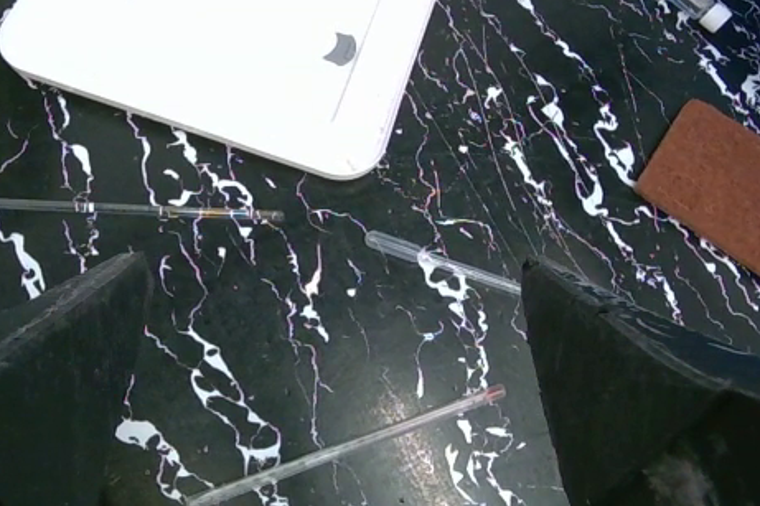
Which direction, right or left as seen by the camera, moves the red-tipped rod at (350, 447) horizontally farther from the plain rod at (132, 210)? Right
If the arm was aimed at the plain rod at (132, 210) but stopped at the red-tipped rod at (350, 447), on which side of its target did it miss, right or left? Right
